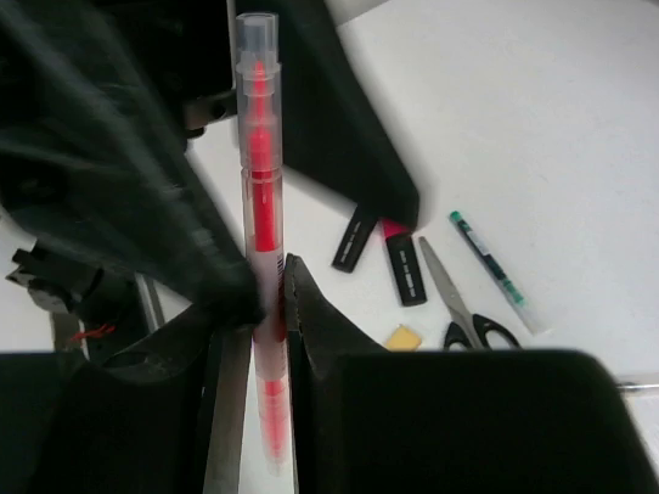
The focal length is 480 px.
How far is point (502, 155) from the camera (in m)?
0.52
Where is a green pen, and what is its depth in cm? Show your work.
Pixel: (516, 298)
Edge pixels: (454, 212), (540, 332)
Size in pixels = √((540 − 454)² + (332 − 212)²) = 148 px
Real size ≈ 13.6 cm
Distance = focal length × real size ÷ size in pixels = 480 × 13.6 ÷ 148 = 44.1 cm
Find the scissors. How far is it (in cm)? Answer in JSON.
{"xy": [469, 329], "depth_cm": 42.0}
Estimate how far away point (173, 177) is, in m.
0.09
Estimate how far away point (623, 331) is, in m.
0.39
